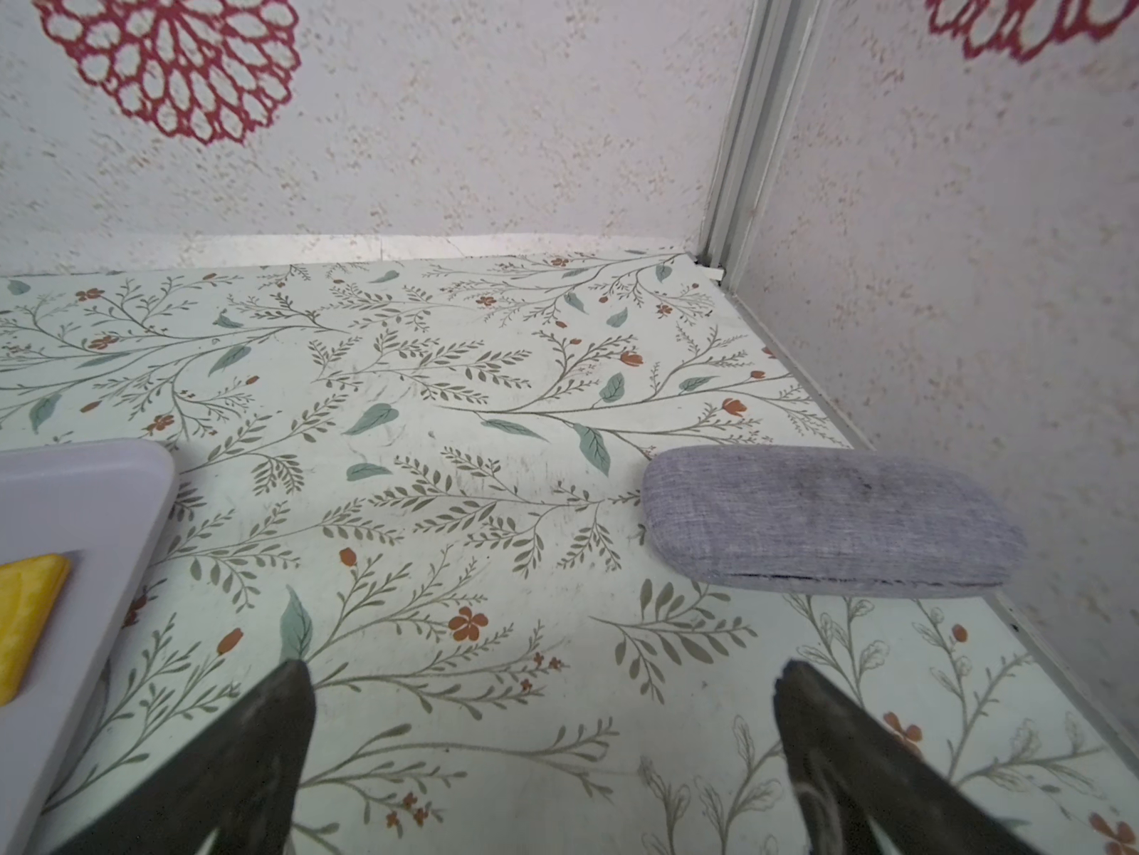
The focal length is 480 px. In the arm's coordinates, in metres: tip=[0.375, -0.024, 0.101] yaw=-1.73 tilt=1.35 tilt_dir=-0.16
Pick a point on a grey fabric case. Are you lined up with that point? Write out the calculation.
Grey fabric case: at (831, 519)
Going straight down, the gripper lands at: (543, 825)
Offset right in the picture ≈ 0.116 m
Offset up in the picture ≈ 0.085 m
Picture right, in the arm's axes = (cos(yaw), sin(yaw)) = (cos(-1.73), sin(-1.73)) = (-0.159, -0.987)
Picture up, in the arm's axes = (-sin(yaw), cos(yaw)) = (0.987, -0.159)
Move = offset right · picture right + offset up · picture up = 0.116 · (-0.159, -0.987) + 0.085 · (0.987, -0.159) = (0.065, -0.128) m
New position = tip + move = (0.375, -0.024) + (0.065, -0.128) = (0.440, -0.152) m
Distance to move = √(0.065² + (-0.128)²) = 0.144 m
Lined up (within 0.02 m)? 0.144 ≥ 0.02, so no
